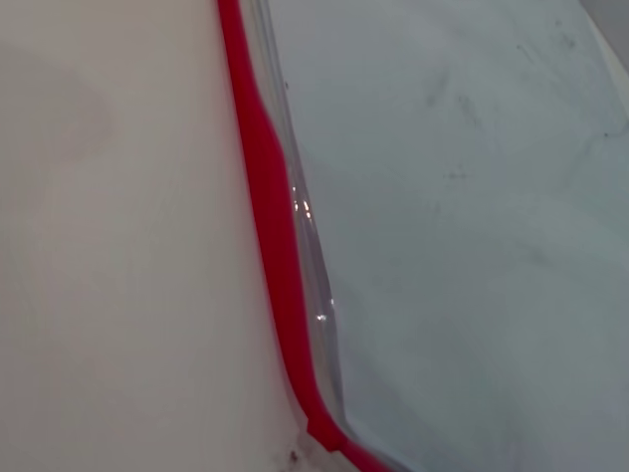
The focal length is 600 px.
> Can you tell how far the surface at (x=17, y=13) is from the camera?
Roughly 198 mm
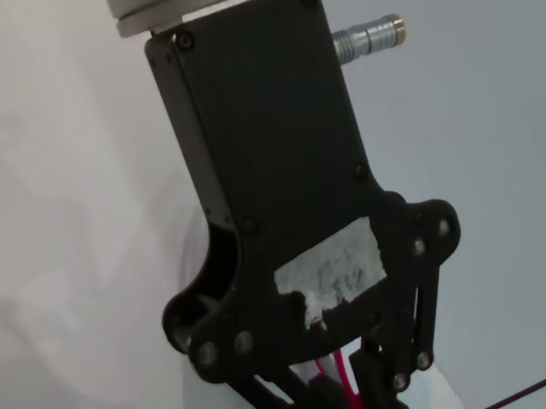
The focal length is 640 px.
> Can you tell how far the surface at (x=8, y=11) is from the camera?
Roughly 400 mm
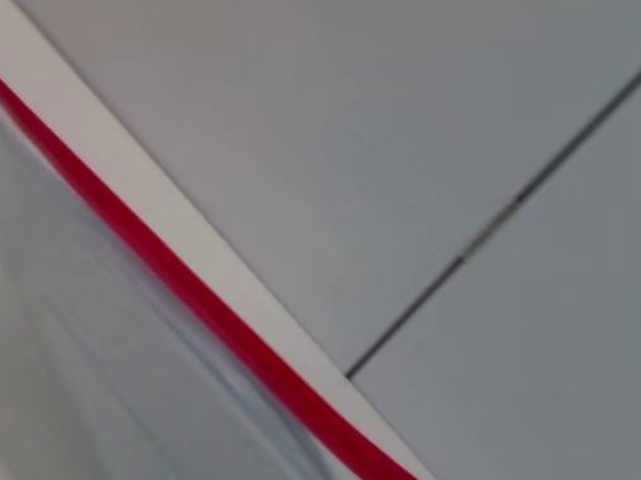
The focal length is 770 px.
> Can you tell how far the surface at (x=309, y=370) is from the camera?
Roughly 458 mm
